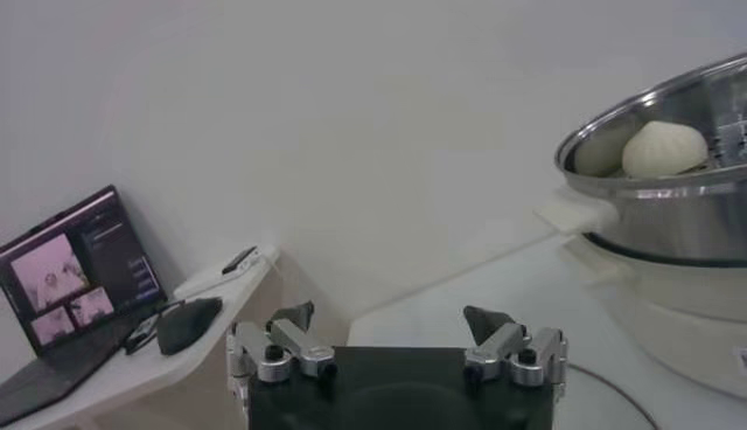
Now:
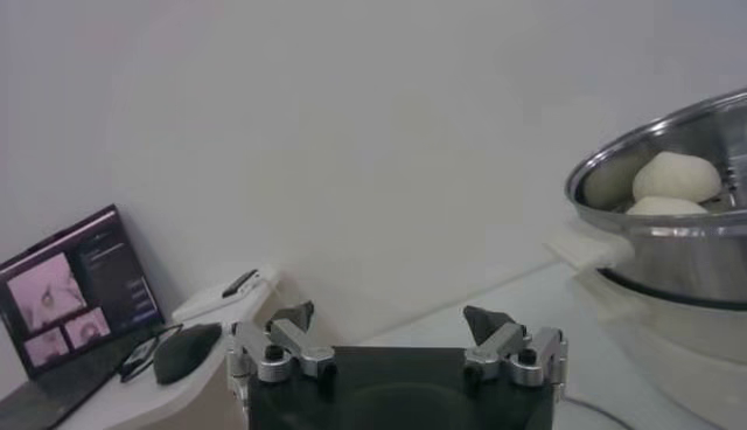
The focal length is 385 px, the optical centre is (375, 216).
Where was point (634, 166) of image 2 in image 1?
[623, 136]
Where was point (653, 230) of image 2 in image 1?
[638, 194]
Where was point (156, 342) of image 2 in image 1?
[159, 318]
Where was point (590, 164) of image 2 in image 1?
[580, 134]
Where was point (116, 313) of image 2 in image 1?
[118, 292]
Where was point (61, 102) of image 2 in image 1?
[55, 82]
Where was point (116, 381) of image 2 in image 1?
[121, 354]
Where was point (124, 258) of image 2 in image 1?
[125, 238]
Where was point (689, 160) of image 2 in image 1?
[677, 129]
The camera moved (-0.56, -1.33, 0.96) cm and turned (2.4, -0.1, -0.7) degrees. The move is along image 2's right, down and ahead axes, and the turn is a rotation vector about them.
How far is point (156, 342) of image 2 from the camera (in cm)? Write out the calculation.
Same point in image 1: (159, 318)
Lens distortion: small
With the camera's turn undone = (159, 318) rotated by (-2.4, 0.1, 0.7) degrees = (156, 333)
Disparity in y = 333 - 342 = -9 px, too small to triangulate
Depth by eye ≈ 61.6 cm
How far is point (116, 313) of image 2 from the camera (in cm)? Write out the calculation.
Same point in image 1: (118, 292)
Lens distortion: small
With the camera's turn undone = (118, 292) rotated by (-2.4, 0.1, 0.7) degrees = (116, 306)
Disparity in y = 306 - 313 = -7 px, too small to triangulate
Depth by eye ≈ 74.7 cm
